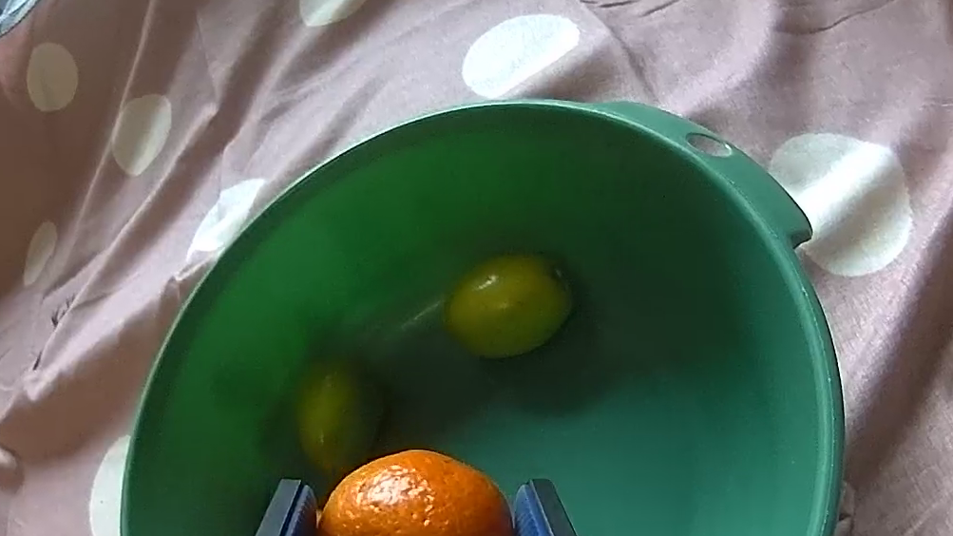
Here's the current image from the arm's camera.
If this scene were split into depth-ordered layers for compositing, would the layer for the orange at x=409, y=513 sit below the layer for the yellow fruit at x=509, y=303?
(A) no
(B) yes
(A) no
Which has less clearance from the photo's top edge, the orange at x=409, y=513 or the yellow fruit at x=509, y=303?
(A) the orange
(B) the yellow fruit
(B) the yellow fruit
